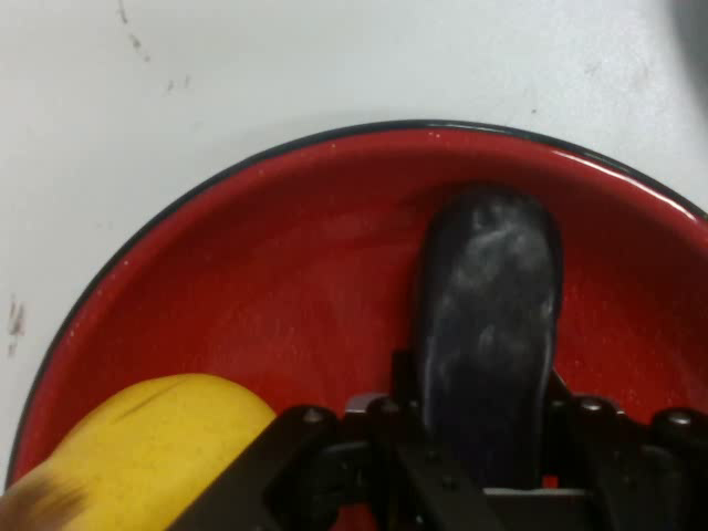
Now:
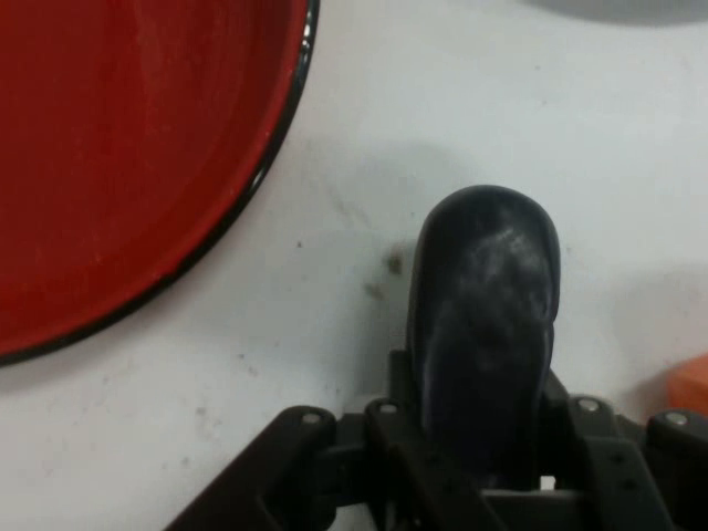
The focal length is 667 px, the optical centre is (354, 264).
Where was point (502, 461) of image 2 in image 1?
moved
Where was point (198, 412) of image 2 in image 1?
out of view
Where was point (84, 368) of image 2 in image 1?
out of view
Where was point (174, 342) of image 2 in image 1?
out of view
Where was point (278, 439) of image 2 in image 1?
on the gripper
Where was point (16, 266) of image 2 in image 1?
out of view
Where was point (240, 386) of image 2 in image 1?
out of view
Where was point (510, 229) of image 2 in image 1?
moved
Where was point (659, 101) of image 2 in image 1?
out of view
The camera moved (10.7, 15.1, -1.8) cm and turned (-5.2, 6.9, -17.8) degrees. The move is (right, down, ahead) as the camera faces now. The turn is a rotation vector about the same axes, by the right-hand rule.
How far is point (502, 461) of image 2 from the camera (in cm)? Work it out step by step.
In image 1: it moved, so can't triangulate
Estimated depth ≈ 15.0 cm
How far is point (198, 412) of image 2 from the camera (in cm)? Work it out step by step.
In image 1: out of view, so can't triangulate
Estimated depth ≈ 23.1 cm
